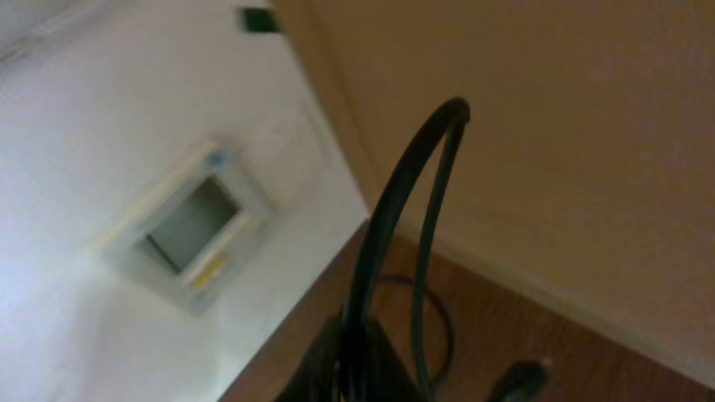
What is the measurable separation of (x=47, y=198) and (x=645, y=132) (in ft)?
1.161

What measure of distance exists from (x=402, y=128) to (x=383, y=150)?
0.058 metres

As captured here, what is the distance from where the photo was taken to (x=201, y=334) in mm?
372

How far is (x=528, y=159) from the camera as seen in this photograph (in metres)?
0.265

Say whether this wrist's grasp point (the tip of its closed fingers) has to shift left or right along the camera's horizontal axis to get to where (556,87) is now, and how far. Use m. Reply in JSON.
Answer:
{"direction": "right", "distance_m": 0.116}

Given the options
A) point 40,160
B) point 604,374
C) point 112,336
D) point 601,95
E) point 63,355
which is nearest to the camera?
point 601,95

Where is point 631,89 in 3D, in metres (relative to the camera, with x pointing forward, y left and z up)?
(0.181, -0.140, 0.055)

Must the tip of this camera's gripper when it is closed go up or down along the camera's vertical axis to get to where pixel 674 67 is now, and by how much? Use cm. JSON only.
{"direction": "up", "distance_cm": 9.4}

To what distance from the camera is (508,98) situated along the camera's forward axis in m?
0.235

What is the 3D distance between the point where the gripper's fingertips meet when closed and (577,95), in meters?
0.189

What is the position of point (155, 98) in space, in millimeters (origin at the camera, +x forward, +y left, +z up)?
(253, 139, 71)

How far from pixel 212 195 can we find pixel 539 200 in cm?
27.6

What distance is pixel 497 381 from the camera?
0.359 metres

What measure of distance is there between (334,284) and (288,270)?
70 millimetres

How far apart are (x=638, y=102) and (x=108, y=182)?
325 mm

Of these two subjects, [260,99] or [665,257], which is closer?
[665,257]

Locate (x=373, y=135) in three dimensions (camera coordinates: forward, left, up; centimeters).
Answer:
(38.8, -2.1, 6.8)

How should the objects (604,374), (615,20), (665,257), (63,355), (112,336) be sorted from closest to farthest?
1. (615,20)
2. (665,257)
3. (63,355)
4. (112,336)
5. (604,374)

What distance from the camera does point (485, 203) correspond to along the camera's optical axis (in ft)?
1.140

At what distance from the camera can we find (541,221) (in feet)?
1.022

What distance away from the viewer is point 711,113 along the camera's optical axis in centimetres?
16.7

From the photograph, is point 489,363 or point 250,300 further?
point 250,300

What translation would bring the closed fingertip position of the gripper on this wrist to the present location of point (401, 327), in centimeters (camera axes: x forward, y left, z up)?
(32.4, -5.5, -11.3)

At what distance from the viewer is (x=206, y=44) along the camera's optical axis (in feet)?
0.870

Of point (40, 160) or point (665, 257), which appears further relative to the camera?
point (665, 257)

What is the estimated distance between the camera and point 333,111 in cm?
37.7

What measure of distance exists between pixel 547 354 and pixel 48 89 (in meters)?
0.458
